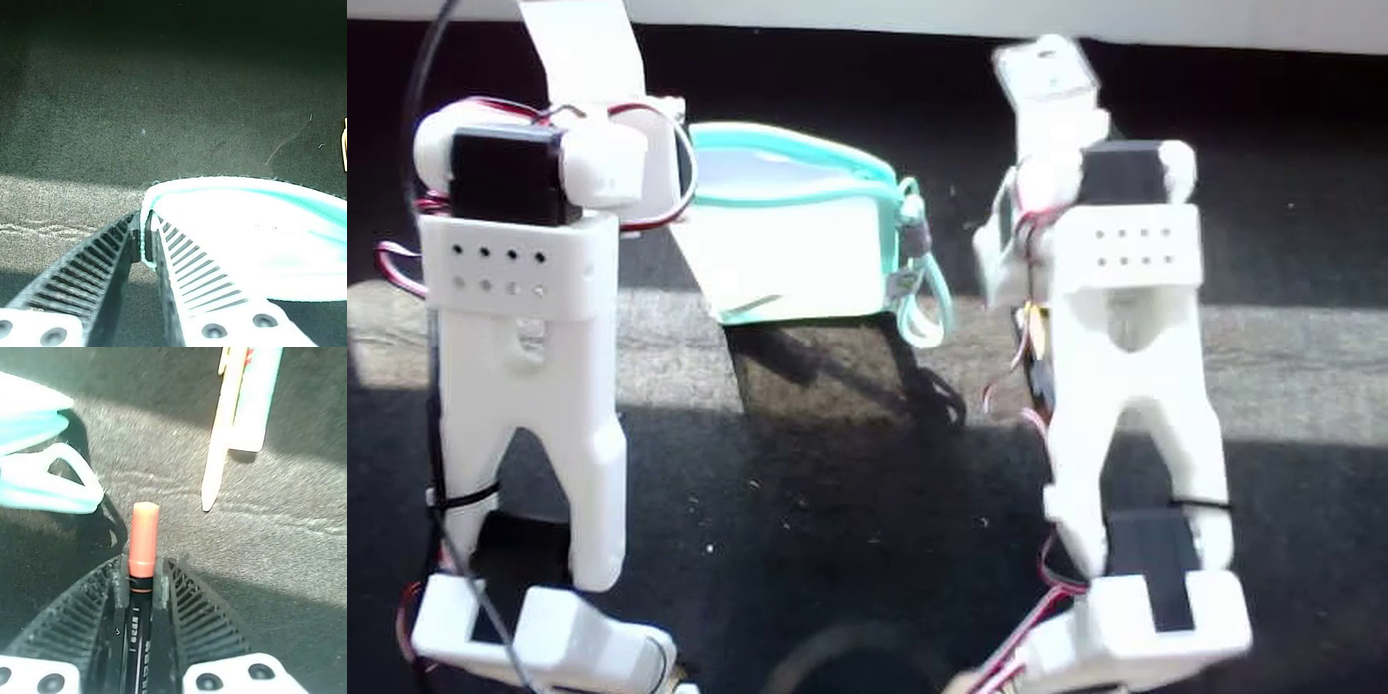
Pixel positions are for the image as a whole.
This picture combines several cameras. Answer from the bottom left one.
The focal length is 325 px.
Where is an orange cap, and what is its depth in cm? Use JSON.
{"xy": [144, 536], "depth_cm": 13.3}
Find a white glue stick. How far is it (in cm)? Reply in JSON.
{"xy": [258, 398], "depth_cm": 21.3}
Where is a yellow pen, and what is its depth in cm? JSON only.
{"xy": [219, 442], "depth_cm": 22.3}
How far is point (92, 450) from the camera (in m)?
0.225
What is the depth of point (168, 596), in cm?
11.8
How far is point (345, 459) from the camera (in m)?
0.226
